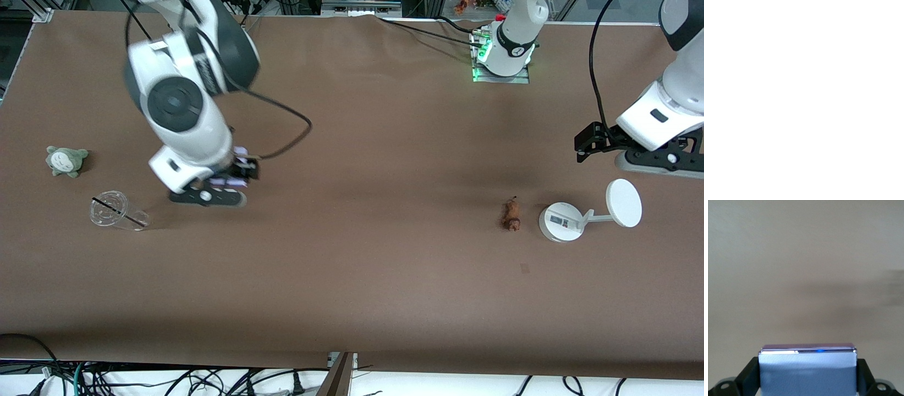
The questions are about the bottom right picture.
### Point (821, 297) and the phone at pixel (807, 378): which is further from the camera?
I think point (821, 297).

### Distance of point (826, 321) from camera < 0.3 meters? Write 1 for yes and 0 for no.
0

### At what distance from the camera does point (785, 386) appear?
Roughly 13.6 centimeters from the viewpoint.

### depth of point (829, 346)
Maybe 13.7 centimeters.

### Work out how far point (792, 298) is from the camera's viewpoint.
About 46.9 centimeters from the camera.

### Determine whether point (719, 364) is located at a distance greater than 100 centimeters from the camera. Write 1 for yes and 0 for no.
0

